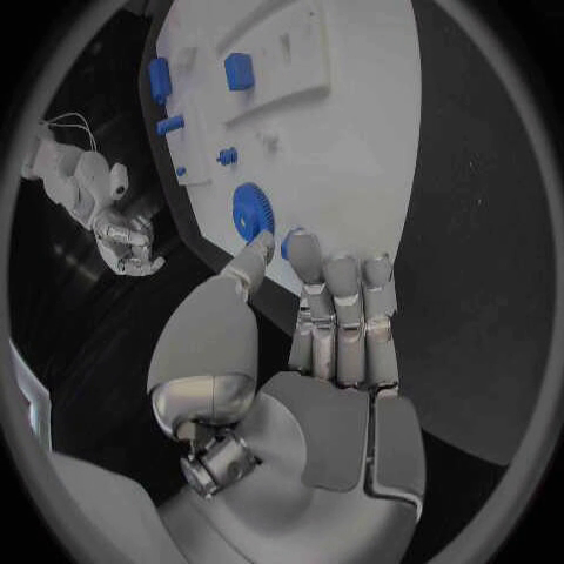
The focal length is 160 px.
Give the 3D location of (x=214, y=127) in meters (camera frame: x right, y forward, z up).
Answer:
(-0.078, 0.136, 0.139)

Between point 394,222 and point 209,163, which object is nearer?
point 394,222

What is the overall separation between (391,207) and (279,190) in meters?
0.095

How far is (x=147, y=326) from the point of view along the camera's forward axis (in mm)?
663

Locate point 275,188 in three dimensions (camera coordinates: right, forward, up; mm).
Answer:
(-8, 138, 69)

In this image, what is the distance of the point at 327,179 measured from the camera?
0.105 m

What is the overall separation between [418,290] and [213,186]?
262 millimetres

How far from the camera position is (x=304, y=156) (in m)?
0.105

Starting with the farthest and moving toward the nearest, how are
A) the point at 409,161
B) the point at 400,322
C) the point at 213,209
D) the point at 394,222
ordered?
1. the point at 213,209
2. the point at 400,322
3. the point at 394,222
4. the point at 409,161

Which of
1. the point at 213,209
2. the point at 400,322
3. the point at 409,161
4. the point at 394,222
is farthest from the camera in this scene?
the point at 213,209

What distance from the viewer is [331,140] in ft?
0.286

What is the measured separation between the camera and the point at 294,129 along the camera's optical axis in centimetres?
9.7

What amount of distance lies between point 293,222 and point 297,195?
24 mm

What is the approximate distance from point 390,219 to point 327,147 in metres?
0.058

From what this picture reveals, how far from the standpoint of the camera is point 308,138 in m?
0.095

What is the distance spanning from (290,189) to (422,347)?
0.177 metres

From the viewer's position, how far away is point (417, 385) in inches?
5.48

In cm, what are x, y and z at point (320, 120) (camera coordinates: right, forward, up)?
(2.4, 8.3, 8.6)

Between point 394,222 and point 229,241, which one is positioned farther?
point 229,241

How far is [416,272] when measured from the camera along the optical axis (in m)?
0.098

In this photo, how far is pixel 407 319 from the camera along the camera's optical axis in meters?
0.122

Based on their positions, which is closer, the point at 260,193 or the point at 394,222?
the point at 394,222

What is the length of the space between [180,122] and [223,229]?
0.501 feet
